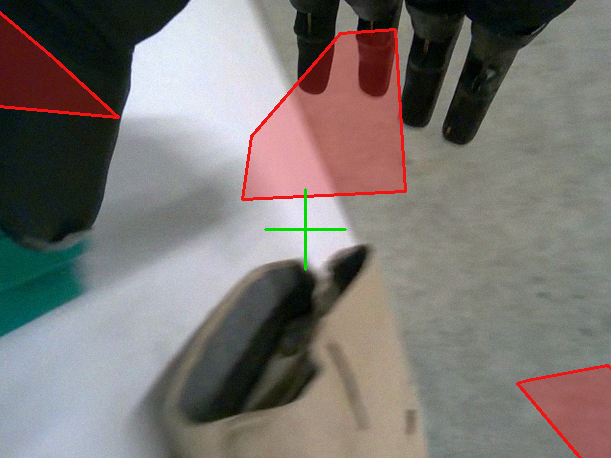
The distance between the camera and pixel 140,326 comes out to 17.5 centimeters.
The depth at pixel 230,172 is 28.8 centimeters.
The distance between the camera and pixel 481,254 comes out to 50.8 centimeters.
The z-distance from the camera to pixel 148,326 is 17.9 centimeters.
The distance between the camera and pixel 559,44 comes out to 41.2 centimeters.
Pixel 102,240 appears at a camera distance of 17.1 centimeters.
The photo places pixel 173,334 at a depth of 19.1 centimeters.
